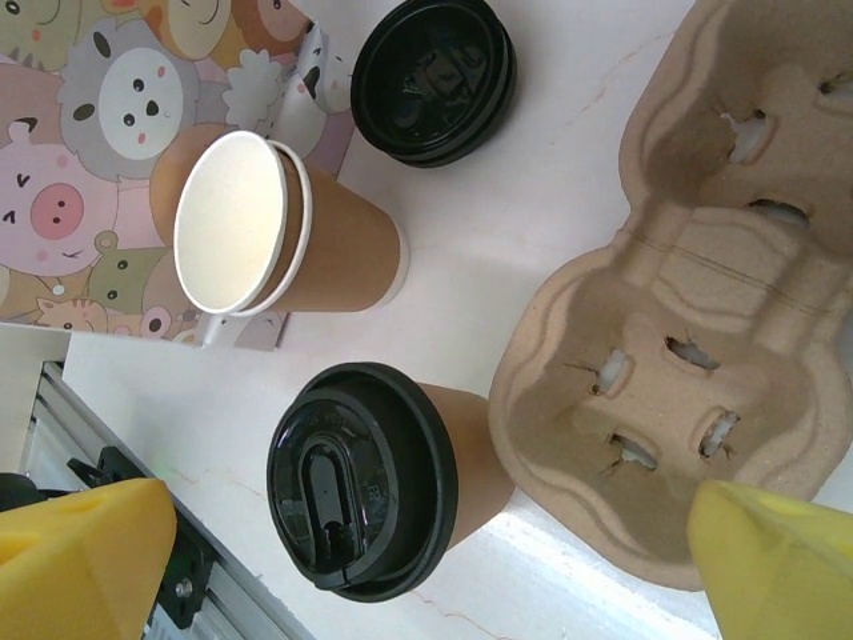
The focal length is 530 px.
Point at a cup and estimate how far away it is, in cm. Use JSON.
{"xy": [271, 236], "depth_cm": 22.7}
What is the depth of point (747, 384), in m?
0.20
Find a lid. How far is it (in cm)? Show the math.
Position in the image: (363, 483)
Opposite edges: (363, 364), (363, 600)
Size in pixels = 600 - 364 = 236 px
True size ≈ 8.5 cm
Depth = focal length * true size / size in pixels = 530 * 8.5 / 236 = 19.1 cm
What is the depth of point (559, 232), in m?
0.26
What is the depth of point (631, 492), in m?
0.20
